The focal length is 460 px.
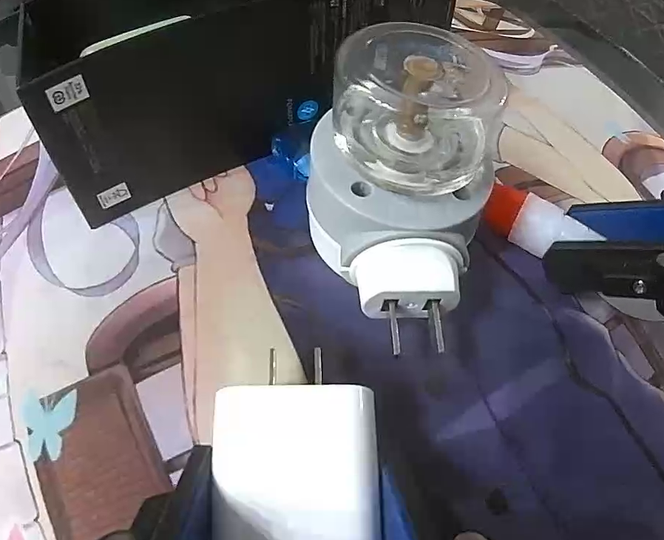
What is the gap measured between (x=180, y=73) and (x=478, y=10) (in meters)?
0.275

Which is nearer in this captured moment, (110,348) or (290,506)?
(290,506)

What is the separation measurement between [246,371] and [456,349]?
0.068 metres

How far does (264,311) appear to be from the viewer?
14.8 cm

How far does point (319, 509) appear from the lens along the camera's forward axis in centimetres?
8.8

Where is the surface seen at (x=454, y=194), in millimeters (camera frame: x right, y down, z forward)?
(33, -21, 120)

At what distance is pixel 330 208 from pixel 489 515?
3.93 inches

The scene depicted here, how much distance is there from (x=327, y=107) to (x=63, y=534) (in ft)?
0.615

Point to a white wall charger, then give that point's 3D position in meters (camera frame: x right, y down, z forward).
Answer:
[296, 477], at (-0.007, 0.046, 0.093)

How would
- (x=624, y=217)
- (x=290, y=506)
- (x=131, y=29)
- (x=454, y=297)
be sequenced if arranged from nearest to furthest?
(x=290, y=506) → (x=454, y=297) → (x=624, y=217) → (x=131, y=29)

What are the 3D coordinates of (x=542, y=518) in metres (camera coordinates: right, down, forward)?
(0.066, 0.072, 0.112)

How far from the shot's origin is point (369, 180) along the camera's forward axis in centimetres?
11.8

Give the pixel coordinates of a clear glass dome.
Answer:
[415, 115]

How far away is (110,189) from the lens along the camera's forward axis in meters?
0.157

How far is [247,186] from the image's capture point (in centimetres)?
17.9

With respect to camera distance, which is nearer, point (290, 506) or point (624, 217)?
point (290, 506)

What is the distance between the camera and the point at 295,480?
92 mm

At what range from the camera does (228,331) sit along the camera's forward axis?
14.3 cm

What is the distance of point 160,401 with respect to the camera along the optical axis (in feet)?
0.421
